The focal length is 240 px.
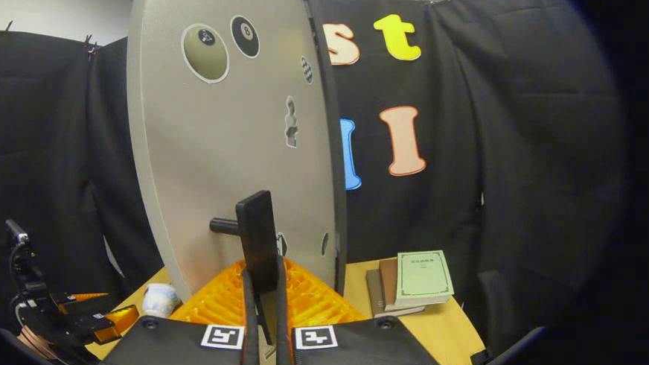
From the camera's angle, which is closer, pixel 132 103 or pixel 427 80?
pixel 132 103

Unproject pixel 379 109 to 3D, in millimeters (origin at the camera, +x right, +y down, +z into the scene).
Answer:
(228, -318, 891)

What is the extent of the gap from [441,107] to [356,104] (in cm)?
39.4

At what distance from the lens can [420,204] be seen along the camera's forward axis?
0.967 metres

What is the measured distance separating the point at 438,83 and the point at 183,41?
108.1 centimetres

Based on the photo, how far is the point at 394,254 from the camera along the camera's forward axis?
3.278 ft

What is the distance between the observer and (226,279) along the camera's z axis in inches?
4.17

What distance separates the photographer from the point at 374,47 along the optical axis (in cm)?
85.3

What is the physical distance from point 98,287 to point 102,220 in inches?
14.42

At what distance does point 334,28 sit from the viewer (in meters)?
0.805

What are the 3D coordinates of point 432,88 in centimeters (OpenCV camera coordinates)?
(50.1, -44.1, 90.8)

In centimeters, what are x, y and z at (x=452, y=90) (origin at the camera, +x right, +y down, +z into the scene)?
(59.3, -42.5, 88.1)

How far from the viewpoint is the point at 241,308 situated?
0.084 m

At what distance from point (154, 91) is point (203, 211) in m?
0.076

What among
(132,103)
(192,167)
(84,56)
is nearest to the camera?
(132,103)

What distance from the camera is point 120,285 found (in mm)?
735

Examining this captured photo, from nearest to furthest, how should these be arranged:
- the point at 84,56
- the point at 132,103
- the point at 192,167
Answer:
1. the point at 132,103
2. the point at 192,167
3. the point at 84,56

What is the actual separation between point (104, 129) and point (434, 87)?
55.61 inches

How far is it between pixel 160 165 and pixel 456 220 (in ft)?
3.534

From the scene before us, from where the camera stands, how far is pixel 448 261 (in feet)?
3.038

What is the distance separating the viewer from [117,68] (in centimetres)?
58.9

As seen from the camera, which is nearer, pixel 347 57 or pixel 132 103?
pixel 132 103
